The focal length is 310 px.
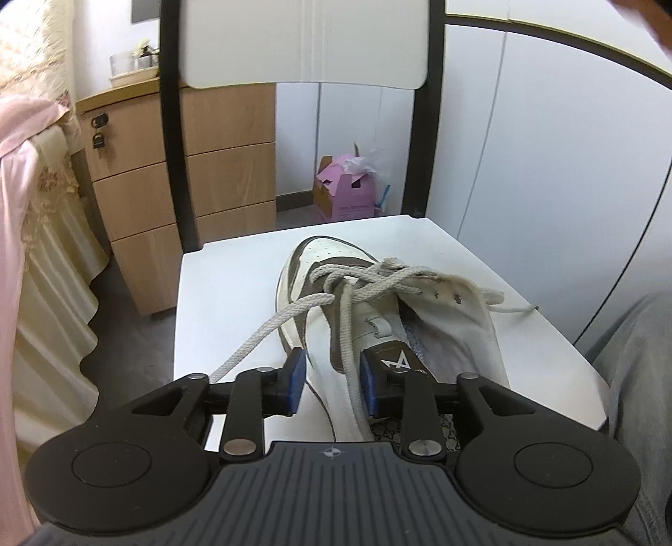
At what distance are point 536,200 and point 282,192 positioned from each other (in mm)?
988

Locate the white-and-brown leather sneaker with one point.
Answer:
(334, 290)

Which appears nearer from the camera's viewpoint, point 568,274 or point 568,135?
point 568,135

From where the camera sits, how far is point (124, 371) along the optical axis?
64.0 centimetres

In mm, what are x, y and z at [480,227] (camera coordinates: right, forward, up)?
(319, 619, 116)

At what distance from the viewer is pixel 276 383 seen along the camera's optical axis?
3.88 inches

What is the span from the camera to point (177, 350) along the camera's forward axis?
24.0cm

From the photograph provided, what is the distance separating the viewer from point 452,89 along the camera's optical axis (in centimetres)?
55.1

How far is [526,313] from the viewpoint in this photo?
0.979 ft

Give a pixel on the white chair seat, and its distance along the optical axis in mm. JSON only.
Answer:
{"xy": [222, 286], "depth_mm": 308}

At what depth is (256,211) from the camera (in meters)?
0.72

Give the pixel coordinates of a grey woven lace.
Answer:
[346,336]

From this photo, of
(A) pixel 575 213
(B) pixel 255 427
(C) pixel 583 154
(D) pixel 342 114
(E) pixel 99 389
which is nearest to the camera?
(B) pixel 255 427

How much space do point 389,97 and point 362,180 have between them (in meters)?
0.25

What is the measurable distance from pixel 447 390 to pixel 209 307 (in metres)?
0.25

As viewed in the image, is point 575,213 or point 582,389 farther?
point 575,213

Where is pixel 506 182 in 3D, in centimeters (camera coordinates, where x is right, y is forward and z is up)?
(33.9, 52.5, 19.3)

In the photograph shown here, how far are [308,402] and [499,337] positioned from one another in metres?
0.19

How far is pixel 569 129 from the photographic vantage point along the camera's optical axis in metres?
0.37

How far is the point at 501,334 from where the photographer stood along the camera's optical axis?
275 mm
